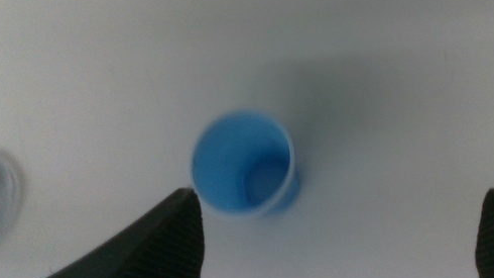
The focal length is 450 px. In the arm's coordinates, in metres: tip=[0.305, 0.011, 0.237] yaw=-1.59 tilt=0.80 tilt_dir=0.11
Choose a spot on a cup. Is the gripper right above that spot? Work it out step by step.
Cup: pixel (245, 177)
Going straight down, the gripper lands: below the picture
Offset right in the picture ≈ -0.096 m
Offset up in the picture ≈ 0.083 m
Picture right, in the arm's axes = (cos(yaw), sin(yaw)) = (cos(-1.59), sin(-1.59)) = (-0.019, -1.000)
Picture up, in the arm's axes = (-sin(yaw), cos(yaw)) = (1.000, -0.019)
Move = offset right × picture right + offset up × picture up = -0.096 × (-0.019, -1.000) + 0.083 × (1.000, -0.019) = (0.085, 0.094) m
Goal = tip + move = (0.305, 0.011) + (0.085, 0.094) = (0.390, 0.105) m
Length of the move = √(0.085² + 0.094²) = 0.127 m
Lined up (within 0.02 m)? 0.127 ≥ 0.02, so no
